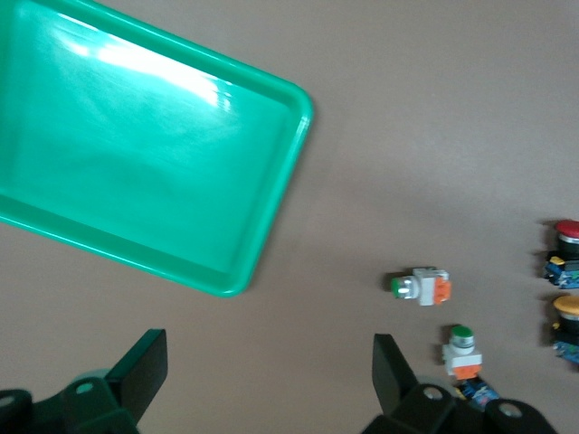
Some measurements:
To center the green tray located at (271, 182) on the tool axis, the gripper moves 1.3 centimeters left and 8.5 centimeters up.
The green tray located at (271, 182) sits 24.6 centimeters from the gripper's fingertips.
